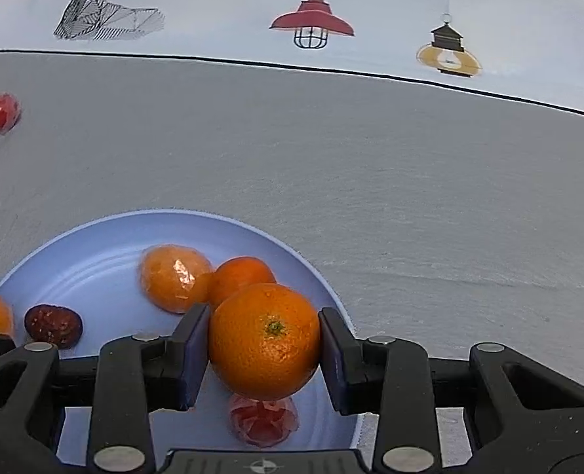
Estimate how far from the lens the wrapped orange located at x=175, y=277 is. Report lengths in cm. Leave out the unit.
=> 24.4
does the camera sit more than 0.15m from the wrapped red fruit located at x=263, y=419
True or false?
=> true
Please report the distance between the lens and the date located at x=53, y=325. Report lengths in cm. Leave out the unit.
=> 23.0
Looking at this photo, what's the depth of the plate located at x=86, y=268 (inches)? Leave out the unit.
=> 10.5
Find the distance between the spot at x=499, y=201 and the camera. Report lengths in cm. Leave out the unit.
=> 33.2
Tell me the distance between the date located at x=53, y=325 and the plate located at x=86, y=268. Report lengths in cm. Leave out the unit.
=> 4.7
